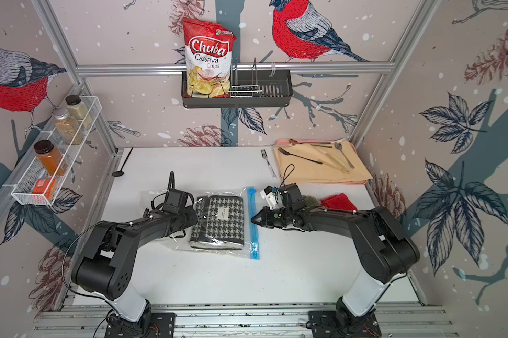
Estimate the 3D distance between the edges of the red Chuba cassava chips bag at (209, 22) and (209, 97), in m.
0.235
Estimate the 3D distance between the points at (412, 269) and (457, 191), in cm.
34.4
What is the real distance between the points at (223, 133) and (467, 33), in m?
0.886
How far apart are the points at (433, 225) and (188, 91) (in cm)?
93.5
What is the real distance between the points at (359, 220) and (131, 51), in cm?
92.0
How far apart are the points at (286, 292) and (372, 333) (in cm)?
25.6
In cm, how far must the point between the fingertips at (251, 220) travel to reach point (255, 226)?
2.5
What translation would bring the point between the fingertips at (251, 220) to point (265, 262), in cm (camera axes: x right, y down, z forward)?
4.1, 13.1, -6.6
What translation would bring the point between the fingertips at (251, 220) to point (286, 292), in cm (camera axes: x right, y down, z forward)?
10.3, 21.7, -10.3
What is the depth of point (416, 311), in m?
0.784
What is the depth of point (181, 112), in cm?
115.1
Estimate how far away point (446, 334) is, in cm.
73.3
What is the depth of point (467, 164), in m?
0.698
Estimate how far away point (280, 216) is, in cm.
82.5
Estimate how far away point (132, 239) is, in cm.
48.6
